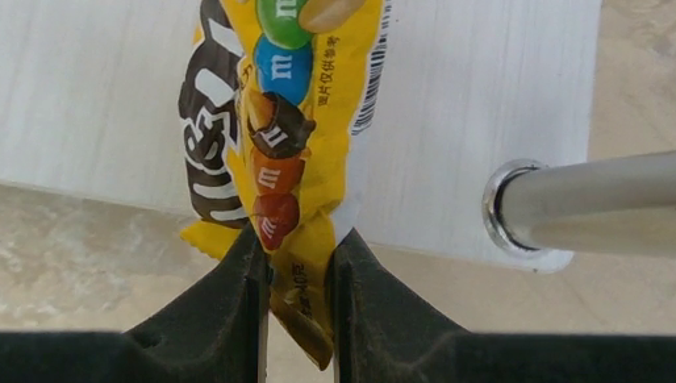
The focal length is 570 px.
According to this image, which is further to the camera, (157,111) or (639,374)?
(157,111)

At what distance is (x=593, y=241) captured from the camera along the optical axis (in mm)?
151

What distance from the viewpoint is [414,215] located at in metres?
0.178

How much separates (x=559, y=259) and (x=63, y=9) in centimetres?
16.8

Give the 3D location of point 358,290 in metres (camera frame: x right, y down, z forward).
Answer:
(0.003, 0.016, 0.096)

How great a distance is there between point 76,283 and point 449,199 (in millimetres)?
139

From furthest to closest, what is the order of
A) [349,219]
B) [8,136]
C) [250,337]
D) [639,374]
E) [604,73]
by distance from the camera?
1. [604,73]
2. [8,136]
3. [349,219]
4. [250,337]
5. [639,374]

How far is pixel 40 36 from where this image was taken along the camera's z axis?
15.0 centimetres

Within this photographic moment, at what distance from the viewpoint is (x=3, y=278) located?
203 mm

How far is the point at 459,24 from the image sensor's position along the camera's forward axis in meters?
0.186

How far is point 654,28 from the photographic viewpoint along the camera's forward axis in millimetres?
288

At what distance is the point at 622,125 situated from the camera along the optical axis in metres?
0.279

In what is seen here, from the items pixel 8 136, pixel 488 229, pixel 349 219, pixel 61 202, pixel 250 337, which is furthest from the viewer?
pixel 61 202

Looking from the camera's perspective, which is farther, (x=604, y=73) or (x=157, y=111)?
(x=604, y=73)

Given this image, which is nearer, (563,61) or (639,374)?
(639,374)

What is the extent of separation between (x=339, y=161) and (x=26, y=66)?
3.90 inches

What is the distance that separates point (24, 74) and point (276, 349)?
0.452 ft

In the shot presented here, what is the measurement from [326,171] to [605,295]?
0.699ft

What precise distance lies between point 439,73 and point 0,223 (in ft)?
0.542

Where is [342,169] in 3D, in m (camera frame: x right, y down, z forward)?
(0.001, -0.004, 0.108)

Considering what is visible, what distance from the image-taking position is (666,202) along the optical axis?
0.125m

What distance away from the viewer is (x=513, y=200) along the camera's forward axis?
0.585ft

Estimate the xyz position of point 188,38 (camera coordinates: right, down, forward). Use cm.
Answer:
(-4.3, -4.4, 16.2)
